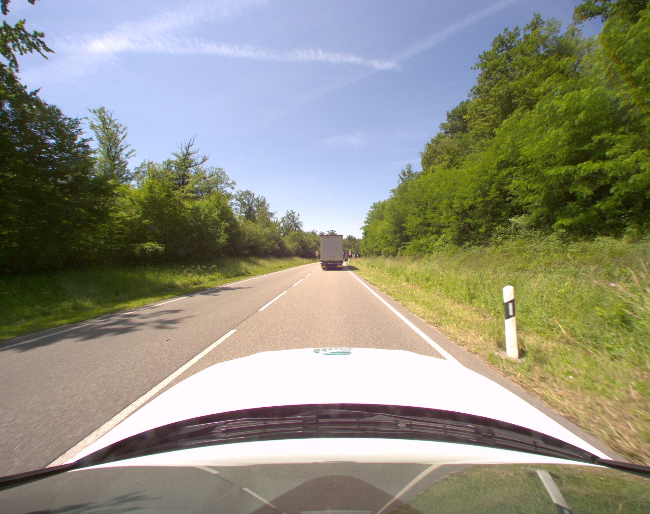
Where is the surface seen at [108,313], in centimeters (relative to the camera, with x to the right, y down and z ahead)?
(-646, 167, 711)

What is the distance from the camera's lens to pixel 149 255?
18.1m

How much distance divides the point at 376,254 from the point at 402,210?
60.5ft

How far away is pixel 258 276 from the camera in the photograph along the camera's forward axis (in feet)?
68.9

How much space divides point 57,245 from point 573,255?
1954 centimetres

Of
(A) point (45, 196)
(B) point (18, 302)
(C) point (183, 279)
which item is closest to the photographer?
(B) point (18, 302)

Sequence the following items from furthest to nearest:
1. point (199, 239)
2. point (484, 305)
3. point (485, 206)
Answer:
1. point (199, 239)
2. point (485, 206)
3. point (484, 305)

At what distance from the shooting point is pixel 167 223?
17.9 metres

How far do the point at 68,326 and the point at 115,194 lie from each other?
8.65m

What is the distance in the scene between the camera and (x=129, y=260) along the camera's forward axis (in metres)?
17.7

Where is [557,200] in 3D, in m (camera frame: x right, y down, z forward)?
(10.51, -2.49, 11.22)

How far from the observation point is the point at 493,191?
43.9 feet

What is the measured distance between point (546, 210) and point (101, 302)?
62.4 ft

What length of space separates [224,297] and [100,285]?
6982 mm

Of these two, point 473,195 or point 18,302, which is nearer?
point 18,302

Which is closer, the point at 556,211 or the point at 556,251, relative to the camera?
the point at 556,251

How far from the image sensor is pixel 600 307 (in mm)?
4280

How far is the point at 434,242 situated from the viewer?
21038mm

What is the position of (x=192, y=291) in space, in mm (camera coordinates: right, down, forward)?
(-6584, 1680, 11669)

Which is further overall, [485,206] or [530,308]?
[485,206]

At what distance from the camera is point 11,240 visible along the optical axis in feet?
32.4

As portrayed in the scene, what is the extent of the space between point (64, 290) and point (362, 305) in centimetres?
1236

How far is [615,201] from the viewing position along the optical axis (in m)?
8.45
